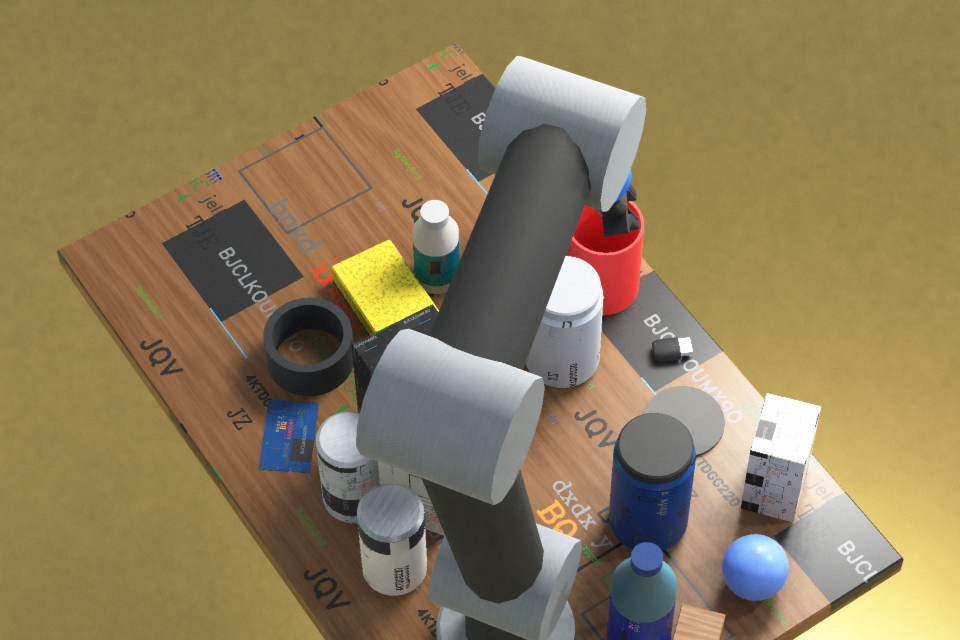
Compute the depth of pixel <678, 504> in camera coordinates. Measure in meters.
Estimated at 2.4 meters.
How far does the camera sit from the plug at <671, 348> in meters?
Around 2.6 meters.
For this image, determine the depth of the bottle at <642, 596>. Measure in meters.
Somewhere near 2.3 meters.
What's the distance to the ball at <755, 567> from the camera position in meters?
2.4 meters or so.
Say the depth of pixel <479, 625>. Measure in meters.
About 2.4 meters from the camera.
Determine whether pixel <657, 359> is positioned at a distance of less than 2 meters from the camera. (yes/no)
no
